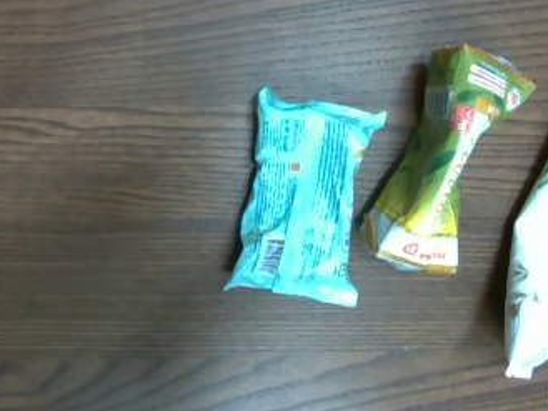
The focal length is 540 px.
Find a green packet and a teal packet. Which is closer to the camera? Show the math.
Green packet: at (478, 87), depth ≈ 29.6 cm
Teal packet: at (315, 135), depth ≈ 32.7 cm
Compare the depths: 29.6 < 32.7
Closer to the camera: green packet
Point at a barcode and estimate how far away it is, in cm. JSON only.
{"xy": [275, 245], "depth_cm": 33.1}
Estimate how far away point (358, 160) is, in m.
0.328
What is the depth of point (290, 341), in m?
0.361
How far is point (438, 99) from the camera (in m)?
0.315
